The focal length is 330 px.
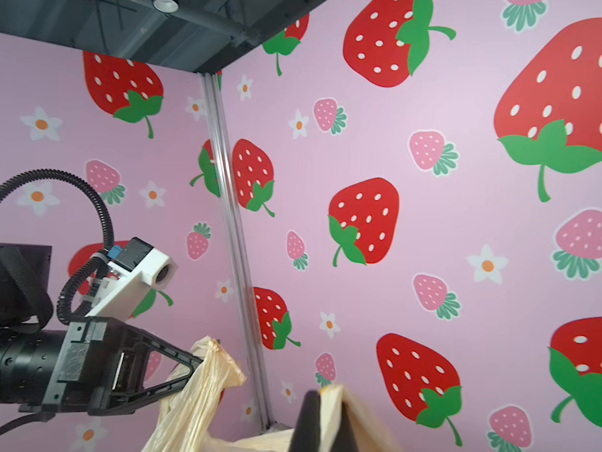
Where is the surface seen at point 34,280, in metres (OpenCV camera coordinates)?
(-0.233, 0.045, 0.305)

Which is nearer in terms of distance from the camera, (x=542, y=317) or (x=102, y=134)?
(x=542, y=317)

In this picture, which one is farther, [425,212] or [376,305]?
[376,305]

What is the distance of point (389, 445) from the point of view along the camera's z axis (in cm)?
8.7

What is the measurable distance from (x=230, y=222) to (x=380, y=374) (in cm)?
54.7

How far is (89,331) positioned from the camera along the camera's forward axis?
10.76 inches

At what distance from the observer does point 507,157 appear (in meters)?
0.490

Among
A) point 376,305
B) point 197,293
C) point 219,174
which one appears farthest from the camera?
point 219,174

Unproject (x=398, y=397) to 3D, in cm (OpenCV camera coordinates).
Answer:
(21.0, 34.4, 68.3)

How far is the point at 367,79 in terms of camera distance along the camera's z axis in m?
0.638

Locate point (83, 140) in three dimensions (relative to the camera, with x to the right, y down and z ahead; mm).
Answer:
(-457, -170, 724)

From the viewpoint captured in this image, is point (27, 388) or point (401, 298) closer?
point (27, 388)

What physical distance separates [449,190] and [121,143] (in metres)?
0.719

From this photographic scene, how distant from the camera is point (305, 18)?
723mm

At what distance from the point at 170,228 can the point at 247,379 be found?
18.19 inches

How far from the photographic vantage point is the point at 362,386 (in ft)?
2.444

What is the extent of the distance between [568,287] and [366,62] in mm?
506

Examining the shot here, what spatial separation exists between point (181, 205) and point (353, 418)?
2.789 ft

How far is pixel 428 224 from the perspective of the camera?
1.943 ft

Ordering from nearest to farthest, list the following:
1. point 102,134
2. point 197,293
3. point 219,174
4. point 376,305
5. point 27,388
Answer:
point 27,388
point 376,305
point 102,134
point 197,293
point 219,174

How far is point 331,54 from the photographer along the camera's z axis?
0.688 metres

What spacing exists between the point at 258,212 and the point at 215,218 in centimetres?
12.7

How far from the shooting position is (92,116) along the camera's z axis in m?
0.738
